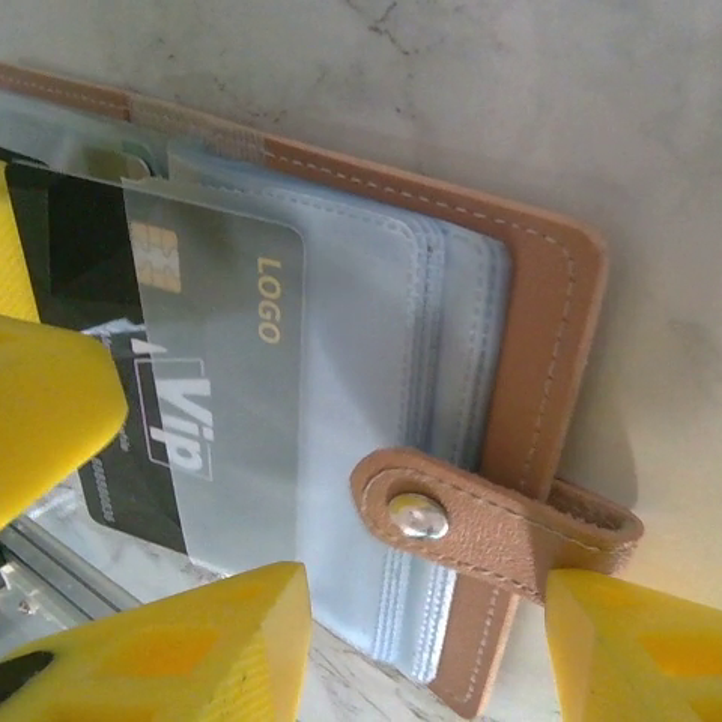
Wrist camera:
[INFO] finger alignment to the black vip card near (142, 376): Left by 5.8 cm, then up by 2.1 cm.
